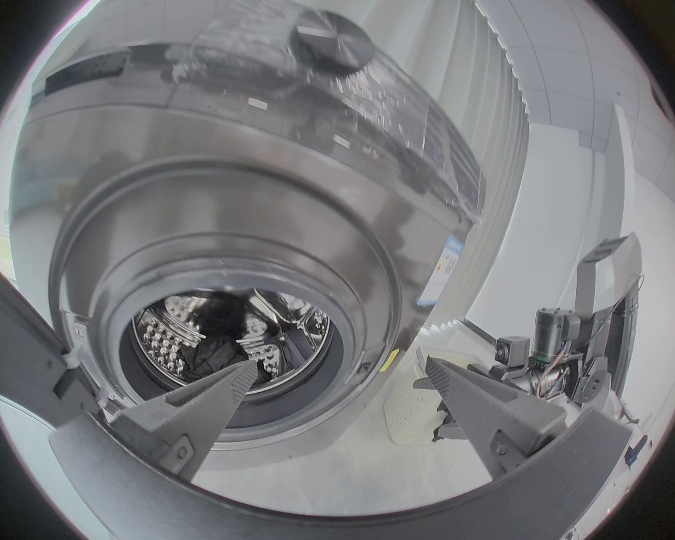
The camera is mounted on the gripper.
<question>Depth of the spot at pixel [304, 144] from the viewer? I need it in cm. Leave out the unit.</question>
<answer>10.5</answer>
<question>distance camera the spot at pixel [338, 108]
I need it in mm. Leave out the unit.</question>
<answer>97</answer>
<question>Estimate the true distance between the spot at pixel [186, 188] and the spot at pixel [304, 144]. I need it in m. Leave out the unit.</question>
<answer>0.082</answer>
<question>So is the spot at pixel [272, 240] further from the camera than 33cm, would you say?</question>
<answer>no</answer>
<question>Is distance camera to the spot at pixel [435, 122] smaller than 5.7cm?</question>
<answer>no</answer>
